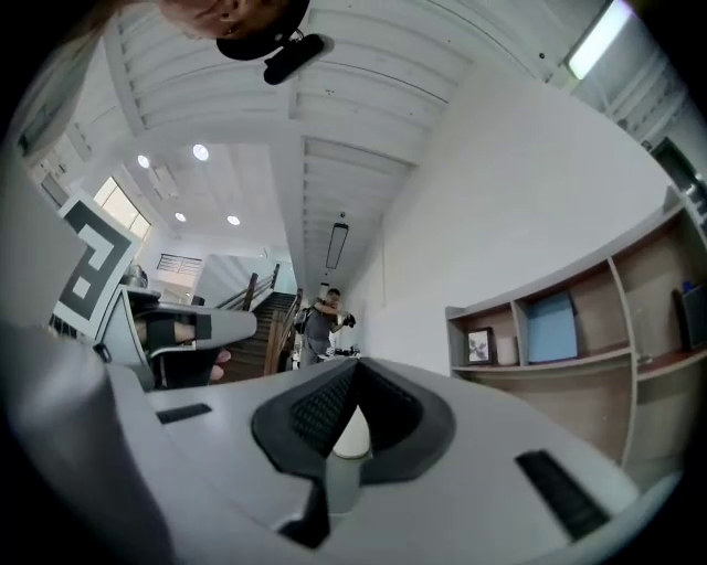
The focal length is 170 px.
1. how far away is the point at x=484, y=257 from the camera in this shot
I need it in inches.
It's 25.4 inches away.
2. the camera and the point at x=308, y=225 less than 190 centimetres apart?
Nope.
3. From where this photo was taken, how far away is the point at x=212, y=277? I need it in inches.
I'd estimate 94.5 inches.
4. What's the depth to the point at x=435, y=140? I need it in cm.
107.1 centimetres.
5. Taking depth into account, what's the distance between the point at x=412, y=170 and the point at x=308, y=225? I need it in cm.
Around 162.4 centimetres.
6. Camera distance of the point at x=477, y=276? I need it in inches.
Depth: 26.5 inches.
